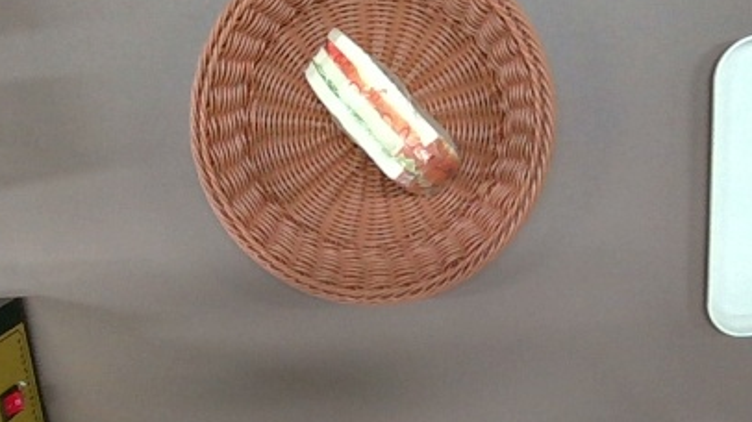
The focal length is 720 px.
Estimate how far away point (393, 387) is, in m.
0.700
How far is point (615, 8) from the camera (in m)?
0.597
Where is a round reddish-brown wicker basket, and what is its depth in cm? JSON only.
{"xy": [241, 161], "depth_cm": 62.1}
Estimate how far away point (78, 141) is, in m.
0.642
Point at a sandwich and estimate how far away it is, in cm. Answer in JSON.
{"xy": [378, 111], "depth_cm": 53.6}
